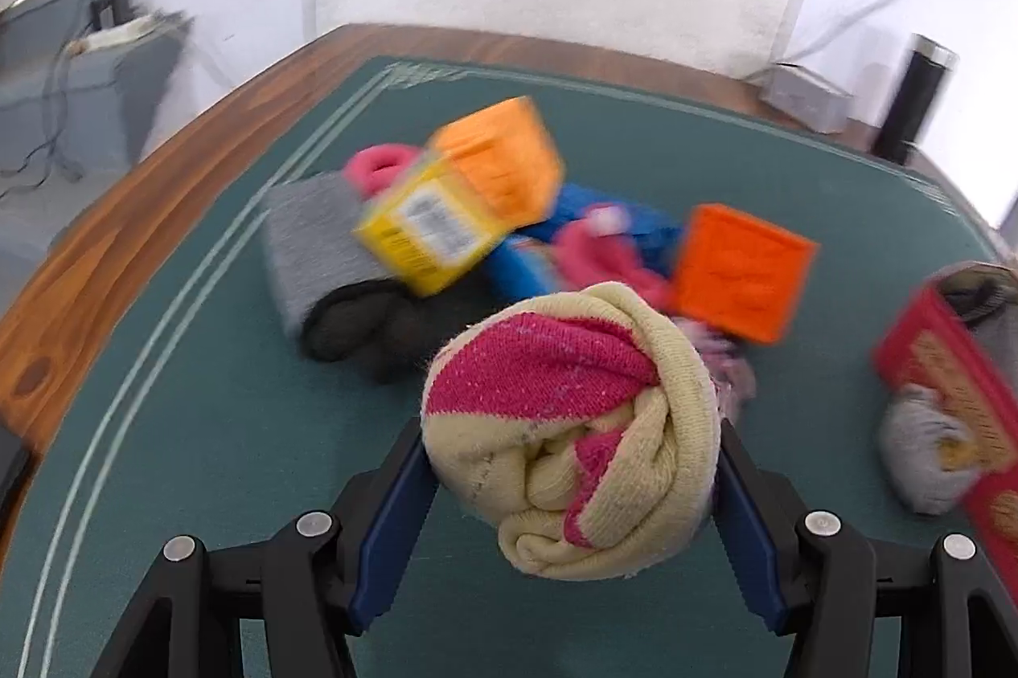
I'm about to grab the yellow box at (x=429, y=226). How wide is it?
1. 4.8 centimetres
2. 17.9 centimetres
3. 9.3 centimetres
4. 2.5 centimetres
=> 1. 4.8 centimetres
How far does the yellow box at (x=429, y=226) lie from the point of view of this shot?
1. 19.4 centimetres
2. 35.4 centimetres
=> 1. 19.4 centimetres
